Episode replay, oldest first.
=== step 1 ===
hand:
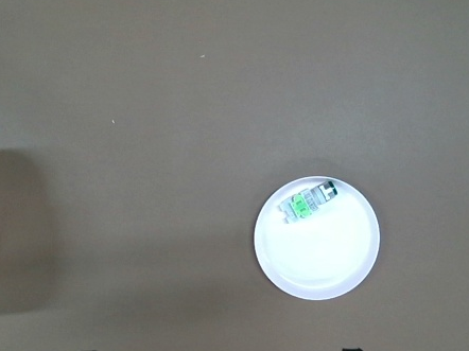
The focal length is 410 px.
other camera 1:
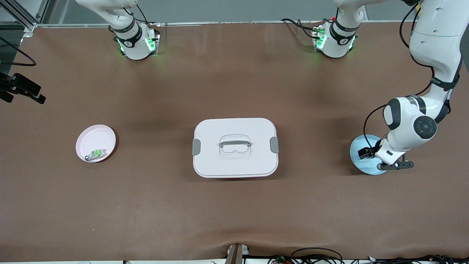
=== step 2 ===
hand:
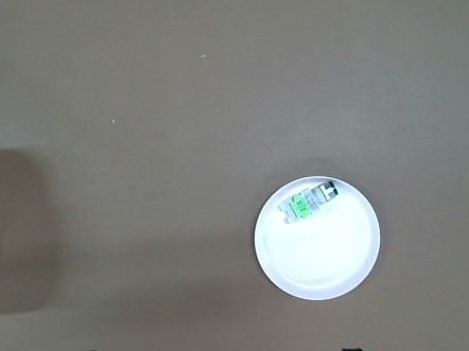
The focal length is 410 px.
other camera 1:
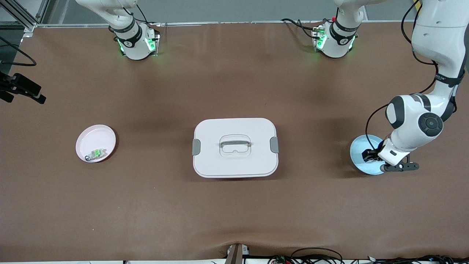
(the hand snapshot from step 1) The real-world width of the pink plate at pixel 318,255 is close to 19 cm.
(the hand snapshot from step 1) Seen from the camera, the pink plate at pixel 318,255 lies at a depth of 62 cm.
